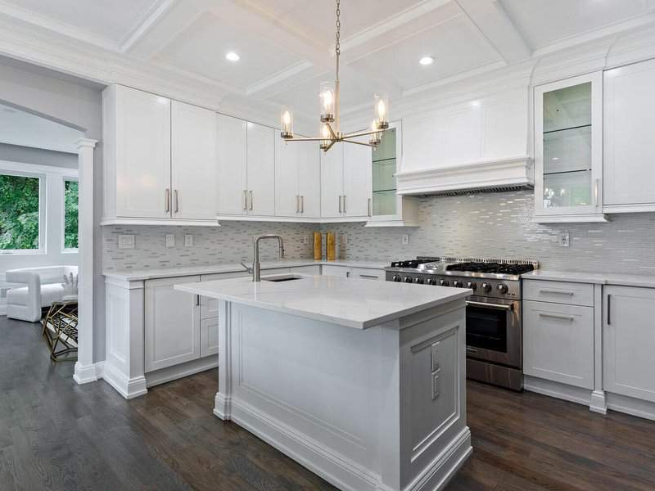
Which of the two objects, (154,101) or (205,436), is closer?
(205,436)

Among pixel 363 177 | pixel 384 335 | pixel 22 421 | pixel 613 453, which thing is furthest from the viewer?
pixel 363 177

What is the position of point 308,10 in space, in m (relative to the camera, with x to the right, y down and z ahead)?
(-0.12, -1.56, 2.45)

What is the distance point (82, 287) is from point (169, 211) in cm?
97

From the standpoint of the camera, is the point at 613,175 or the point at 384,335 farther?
the point at 613,175

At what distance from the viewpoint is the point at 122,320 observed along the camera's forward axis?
3.13 m

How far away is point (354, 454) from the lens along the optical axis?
1828 mm

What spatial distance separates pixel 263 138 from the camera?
4301mm

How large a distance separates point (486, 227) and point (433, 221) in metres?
0.61

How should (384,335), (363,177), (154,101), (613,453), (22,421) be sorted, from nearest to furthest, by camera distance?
(384,335), (613,453), (22,421), (154,101), (363,177)

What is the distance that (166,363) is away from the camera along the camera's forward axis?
3.23 metres

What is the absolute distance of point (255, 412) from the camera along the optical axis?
2.36 metres

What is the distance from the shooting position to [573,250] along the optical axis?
3135mm

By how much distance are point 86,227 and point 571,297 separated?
156 inches

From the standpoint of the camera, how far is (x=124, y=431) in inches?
96.1

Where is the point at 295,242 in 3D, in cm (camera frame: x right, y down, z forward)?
(-43, -4, 516)

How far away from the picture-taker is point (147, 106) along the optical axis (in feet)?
10.9

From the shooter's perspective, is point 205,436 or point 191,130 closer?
point 205,436

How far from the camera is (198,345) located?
344 centimetres

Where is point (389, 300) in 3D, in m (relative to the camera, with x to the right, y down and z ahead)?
(0.29, 0.26, 1.74)

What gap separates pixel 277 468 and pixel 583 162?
3124 mm

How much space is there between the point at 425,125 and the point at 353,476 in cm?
318

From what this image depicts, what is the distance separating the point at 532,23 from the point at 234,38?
2.16 metres
